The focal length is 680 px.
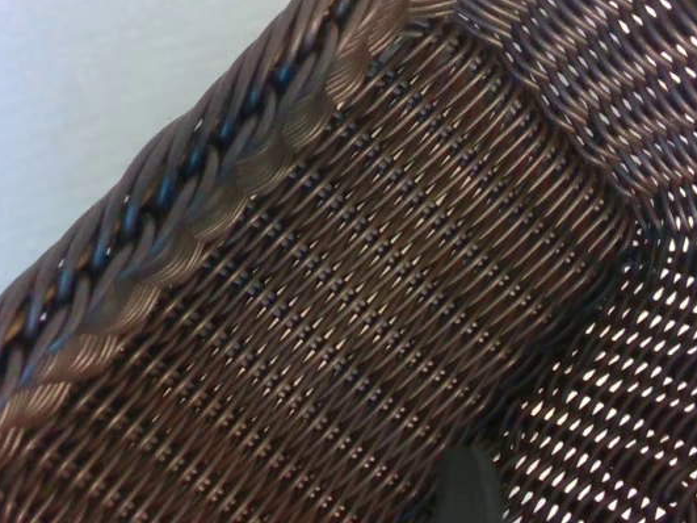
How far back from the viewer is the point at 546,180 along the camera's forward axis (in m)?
0.27

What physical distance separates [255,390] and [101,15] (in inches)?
5.45

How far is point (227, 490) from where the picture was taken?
0.814 ft

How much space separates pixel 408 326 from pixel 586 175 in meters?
0.10

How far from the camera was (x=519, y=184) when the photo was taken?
0.27 metres

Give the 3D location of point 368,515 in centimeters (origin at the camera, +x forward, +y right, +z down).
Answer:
(26.3, 0.8, 9.8)

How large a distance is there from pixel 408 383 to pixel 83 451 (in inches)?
4.68

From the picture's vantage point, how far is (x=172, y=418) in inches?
9.50

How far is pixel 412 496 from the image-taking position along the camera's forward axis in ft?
0.88

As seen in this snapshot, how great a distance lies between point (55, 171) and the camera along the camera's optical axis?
0.22m

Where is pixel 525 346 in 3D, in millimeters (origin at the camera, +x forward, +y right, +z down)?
(276, 72, 35)

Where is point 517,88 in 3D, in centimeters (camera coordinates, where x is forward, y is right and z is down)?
(26.9, 6.7, -6.8)

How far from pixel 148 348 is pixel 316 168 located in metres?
0.09

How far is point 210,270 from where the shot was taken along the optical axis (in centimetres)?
24.0

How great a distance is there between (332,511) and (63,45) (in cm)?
19.0

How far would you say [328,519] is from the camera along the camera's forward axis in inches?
10.19

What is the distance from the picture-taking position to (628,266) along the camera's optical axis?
11.09 inches

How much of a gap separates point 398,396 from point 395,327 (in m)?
0.03
